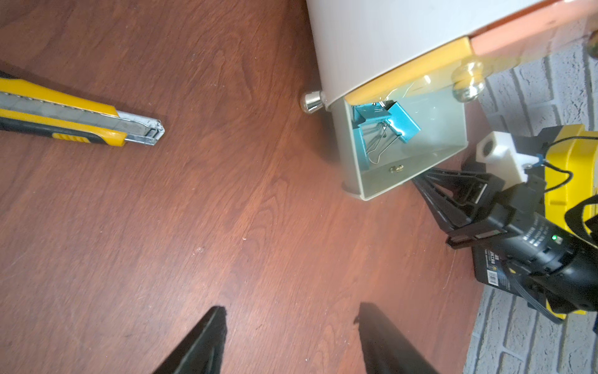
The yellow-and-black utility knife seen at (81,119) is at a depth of 14.6 cm.
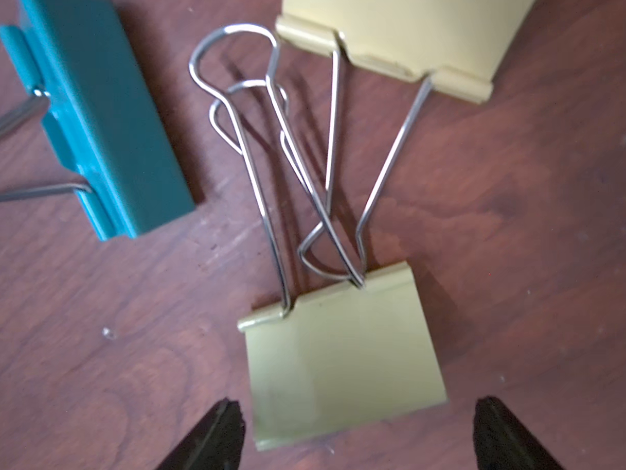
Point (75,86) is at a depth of 7.8 cm.
